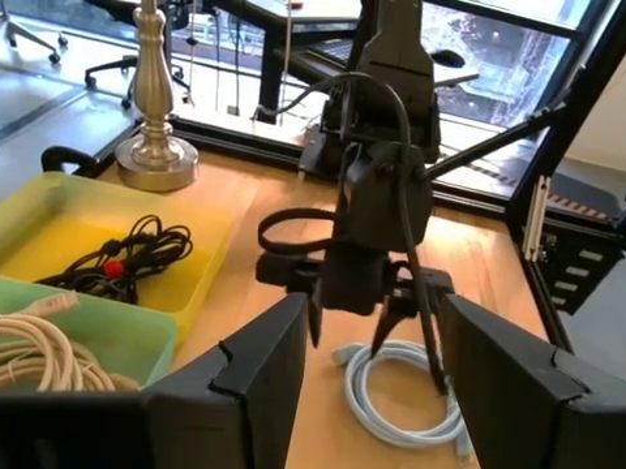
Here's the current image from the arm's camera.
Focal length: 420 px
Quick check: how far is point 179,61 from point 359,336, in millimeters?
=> ~3139 mm
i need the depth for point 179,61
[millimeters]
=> I'd say 3142 mm.
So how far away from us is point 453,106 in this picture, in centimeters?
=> Roughly 355.0 cm from the viewpoint.
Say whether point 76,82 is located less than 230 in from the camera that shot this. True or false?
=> true
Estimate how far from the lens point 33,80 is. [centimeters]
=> Maybe 286.1 cm.
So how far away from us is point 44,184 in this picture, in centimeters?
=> 56.2 cm or so.
